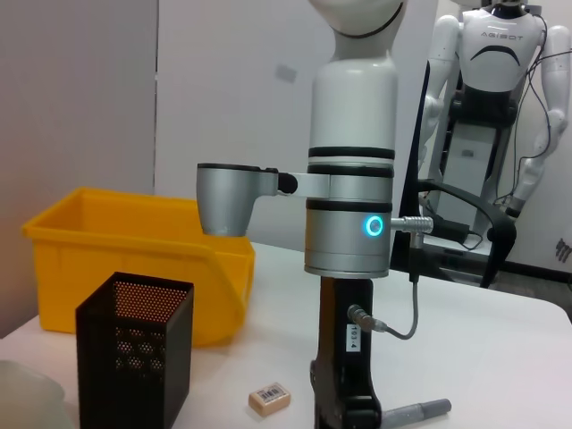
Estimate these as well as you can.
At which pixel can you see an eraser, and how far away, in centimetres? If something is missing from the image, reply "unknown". column 269, row 397, 48.0 centimetres
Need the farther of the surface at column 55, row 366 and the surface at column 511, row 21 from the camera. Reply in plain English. Between the surface at column 55, row 366 and the surface at column 511, row 21, the greater distance from the camera belongs to the surface at column 511, row 21.
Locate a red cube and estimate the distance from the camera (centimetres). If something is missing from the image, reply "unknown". unknown
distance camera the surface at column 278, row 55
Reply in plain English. The camera depth at the surface at column 278, row 55 is 79.9 centimetres.
